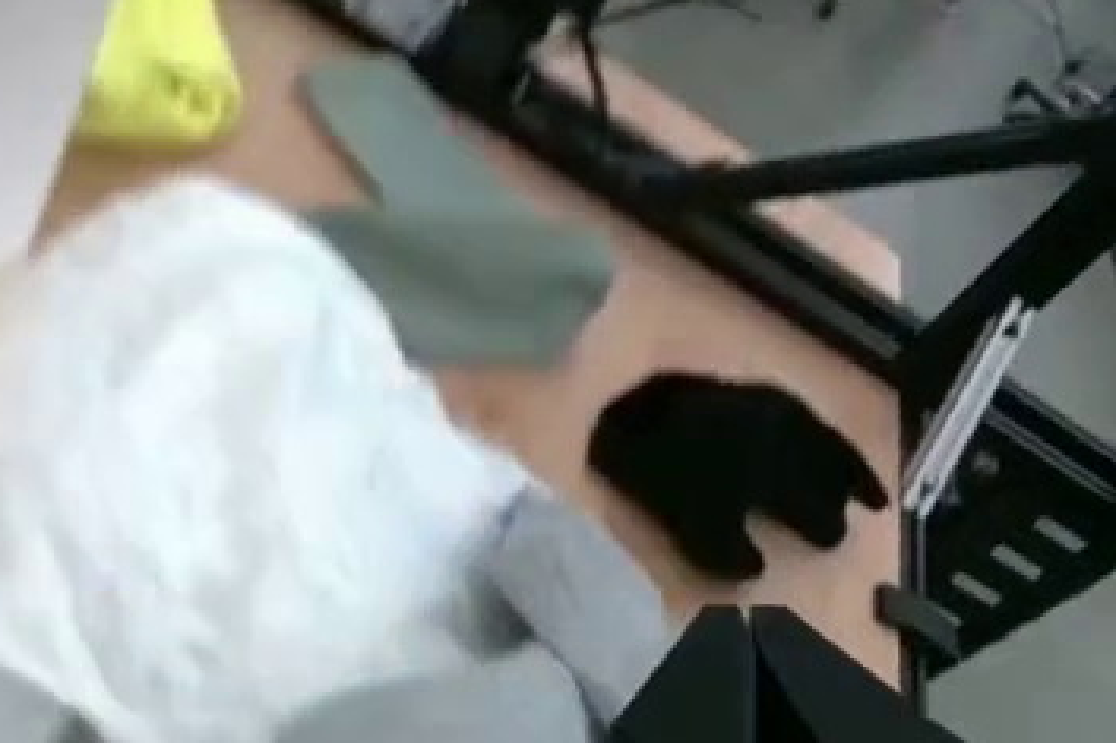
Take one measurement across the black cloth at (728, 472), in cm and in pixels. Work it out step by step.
Physical span ≈ 9.7 cm
Endpoints: (670, 533), (795, 403)
Apparent span = √((795 - 670)² + (533 - 403)²) = 180 px
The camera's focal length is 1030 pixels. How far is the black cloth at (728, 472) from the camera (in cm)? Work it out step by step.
Distance from the camera = focal length × physical span / apparent span = 1030 × 9.7 / 180 = 55.5 cm
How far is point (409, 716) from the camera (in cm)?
27.0
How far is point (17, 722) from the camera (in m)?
0.28
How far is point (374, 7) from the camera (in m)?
0.62
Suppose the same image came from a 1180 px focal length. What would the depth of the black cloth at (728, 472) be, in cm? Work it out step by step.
Distance from the camera = focal length × physical span / apparent span = 1180 × 9.7 / 180 = 63.6 cm
